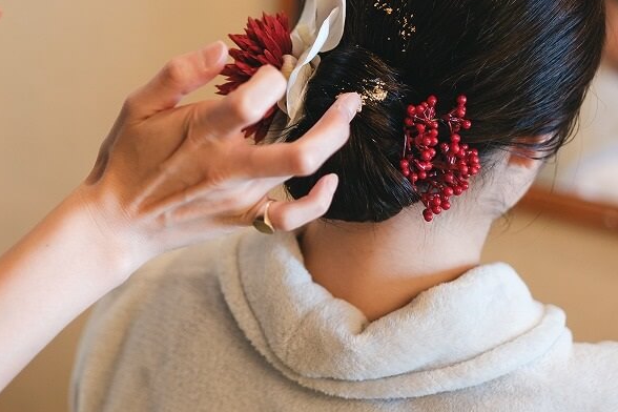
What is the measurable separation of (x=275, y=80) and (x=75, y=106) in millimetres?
1474

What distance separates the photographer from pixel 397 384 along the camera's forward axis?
102 cm

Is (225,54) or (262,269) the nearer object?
(225,54)

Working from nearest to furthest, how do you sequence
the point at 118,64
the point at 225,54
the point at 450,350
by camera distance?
1. the point at 225,54
2. the point at 450,350
3. the point at 118,64

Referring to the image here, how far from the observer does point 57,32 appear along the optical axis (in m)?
2.14

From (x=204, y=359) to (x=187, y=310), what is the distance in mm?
54

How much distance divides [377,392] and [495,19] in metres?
0.34

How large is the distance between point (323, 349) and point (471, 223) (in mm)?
178

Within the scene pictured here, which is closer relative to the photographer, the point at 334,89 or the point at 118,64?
the point at 334,89

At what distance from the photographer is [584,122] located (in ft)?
6.11

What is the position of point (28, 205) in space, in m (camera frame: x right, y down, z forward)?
(-0.57, 0.00, 2.27)

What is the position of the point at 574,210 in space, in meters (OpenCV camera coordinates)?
(0.43, 0.01, 1.93)

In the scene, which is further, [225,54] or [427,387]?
[427,387]

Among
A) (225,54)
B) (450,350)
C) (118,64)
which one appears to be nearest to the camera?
(225,54)

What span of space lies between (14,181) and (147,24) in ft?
1.47

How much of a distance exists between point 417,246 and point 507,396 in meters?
0.15

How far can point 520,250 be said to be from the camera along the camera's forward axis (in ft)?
6.53

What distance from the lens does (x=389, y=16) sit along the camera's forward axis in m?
0.93

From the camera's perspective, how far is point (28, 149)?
2.24m

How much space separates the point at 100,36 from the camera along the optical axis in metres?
2.13

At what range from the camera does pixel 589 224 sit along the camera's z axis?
76.1 inches

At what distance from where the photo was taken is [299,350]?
1.05 metres

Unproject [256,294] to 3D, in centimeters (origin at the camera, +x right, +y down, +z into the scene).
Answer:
(-5, 8, 108)
